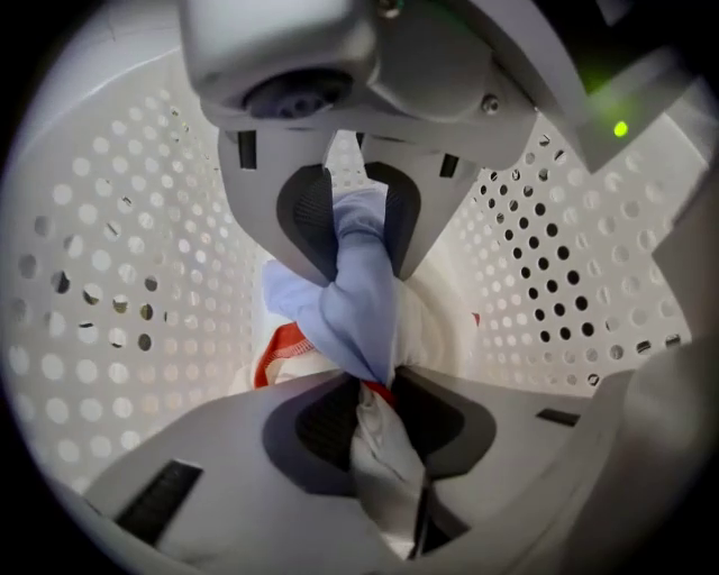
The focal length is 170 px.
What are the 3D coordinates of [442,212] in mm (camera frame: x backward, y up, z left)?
(-66, 30, -30)

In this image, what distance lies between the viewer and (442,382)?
0.254ft

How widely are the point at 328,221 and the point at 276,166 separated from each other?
0.054 meters

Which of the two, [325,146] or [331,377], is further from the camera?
[331,377]

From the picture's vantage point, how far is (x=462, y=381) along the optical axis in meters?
0.075

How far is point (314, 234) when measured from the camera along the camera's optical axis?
0.082 metres

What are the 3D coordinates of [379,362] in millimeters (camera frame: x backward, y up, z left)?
(-97, -47, -5)

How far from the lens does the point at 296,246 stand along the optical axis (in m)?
0.073

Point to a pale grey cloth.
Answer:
(376, 450)

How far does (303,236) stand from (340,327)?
2.17 inches

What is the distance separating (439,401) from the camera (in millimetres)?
64

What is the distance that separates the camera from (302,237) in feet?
0.240

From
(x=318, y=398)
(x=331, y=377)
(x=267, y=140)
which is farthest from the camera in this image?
(x=331, y=377)

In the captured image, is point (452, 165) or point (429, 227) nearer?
point (452, 165)

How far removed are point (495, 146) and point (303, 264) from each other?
0.093 meters

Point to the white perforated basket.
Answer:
[102, 282]

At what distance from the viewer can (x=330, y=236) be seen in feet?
0.318

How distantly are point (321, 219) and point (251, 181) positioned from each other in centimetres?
4.6

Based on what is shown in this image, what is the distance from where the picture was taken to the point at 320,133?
38 mm
